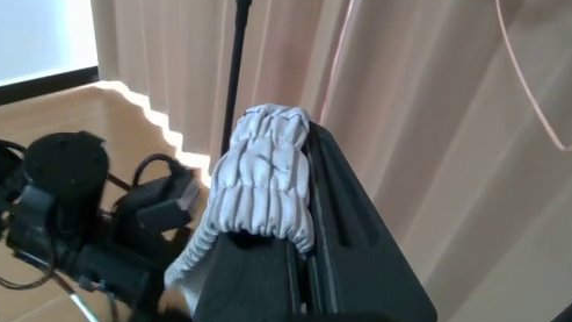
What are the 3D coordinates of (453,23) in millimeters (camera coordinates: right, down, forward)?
(277, -228, 638)

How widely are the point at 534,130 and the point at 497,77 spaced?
109mm

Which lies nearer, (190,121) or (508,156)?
(508,156)

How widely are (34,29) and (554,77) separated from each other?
1.875 metres

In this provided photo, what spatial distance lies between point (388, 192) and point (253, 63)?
48.1 cm

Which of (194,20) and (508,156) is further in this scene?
(194,20)

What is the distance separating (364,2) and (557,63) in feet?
1.033

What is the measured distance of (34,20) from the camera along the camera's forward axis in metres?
1.560

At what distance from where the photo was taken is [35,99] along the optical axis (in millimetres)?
1597

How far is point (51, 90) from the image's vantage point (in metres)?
1.654

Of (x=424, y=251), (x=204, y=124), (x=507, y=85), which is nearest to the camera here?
(x=507, y=85)

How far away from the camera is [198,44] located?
106.1 centimetres

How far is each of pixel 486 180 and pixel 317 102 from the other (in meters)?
0.389

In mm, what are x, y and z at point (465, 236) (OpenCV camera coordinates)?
(376, 157, 823)

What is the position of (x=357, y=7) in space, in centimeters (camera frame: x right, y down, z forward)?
(13.5, -29.0, 71.5)

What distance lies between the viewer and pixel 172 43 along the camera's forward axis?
3.557 feet

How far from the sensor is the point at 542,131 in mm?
642

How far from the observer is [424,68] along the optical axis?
0.705m

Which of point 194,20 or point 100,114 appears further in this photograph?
point 100,114

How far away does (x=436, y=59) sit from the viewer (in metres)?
0.682

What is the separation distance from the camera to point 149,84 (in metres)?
1.360

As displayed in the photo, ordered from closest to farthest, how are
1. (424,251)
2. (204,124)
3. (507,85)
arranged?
(507,85) < (424,251) < (204,124)

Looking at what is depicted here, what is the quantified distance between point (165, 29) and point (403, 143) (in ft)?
2.738
